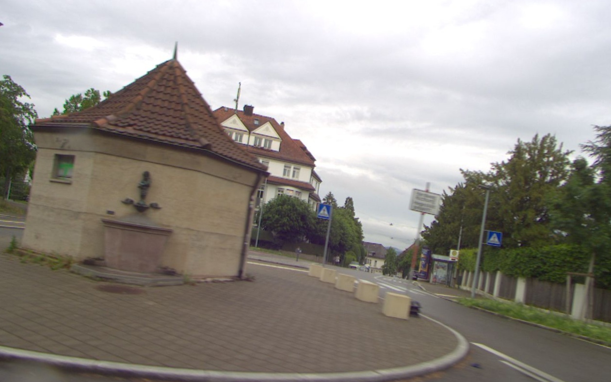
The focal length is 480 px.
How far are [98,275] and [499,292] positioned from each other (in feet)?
72.5

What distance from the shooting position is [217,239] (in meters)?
10.3

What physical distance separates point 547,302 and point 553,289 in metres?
0.62

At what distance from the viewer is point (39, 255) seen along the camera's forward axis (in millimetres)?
9426

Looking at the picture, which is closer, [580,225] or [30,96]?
[580,225]

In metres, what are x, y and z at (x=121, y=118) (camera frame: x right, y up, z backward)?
(-3.67, 1.38, -9.75)

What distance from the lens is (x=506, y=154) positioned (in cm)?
2678

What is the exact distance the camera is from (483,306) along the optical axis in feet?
60.9

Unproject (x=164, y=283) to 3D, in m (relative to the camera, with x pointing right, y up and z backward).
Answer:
(-2.55, -1.62, -8.55)

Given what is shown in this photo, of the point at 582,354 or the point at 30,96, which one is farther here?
the point at 30,96

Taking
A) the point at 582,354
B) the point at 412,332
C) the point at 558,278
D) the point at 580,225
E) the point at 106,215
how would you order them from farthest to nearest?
the point at 558,278
the point at 580,225
the point at 582,354
the point at 106,215
the point at 412,332

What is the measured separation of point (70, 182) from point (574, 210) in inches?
617

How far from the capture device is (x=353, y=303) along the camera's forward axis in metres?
10.8

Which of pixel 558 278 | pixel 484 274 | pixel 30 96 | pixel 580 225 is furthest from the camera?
pixel 30 96

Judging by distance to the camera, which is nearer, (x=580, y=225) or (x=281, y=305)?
(x=281, y=305)

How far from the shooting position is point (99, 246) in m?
9.18

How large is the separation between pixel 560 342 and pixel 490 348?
433cm

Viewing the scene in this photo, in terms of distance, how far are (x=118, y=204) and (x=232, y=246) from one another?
2.59 metres

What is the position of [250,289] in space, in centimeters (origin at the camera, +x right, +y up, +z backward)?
(-115, -199, -985)

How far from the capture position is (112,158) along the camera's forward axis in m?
9.34

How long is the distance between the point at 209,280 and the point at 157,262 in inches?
50.7

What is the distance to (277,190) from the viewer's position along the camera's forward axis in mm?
62352

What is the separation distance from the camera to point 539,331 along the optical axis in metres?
13.9
